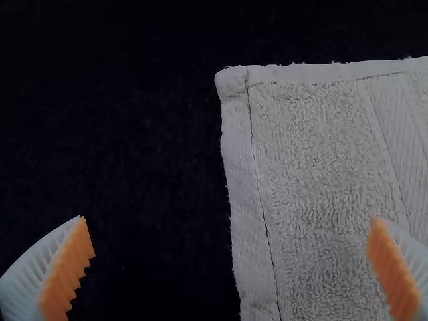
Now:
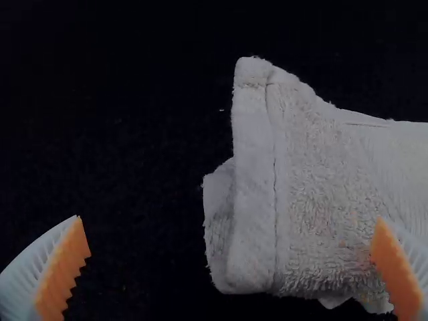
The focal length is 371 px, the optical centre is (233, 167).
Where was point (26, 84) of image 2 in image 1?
out of view
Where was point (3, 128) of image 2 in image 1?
out of view
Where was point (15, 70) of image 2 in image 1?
out of view
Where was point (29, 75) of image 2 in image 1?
out of view
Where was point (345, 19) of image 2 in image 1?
out of view
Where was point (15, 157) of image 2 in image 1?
out of view
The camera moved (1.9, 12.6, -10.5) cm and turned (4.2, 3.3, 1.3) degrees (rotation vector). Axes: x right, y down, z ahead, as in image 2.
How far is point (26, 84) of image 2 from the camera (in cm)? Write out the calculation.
In image 1: out of view, so can't triangulate
Depth: about 21.3 cm
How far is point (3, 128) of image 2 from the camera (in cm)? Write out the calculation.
In image 1: out of view, so can't triangulate
Depth: about 19.8 cm
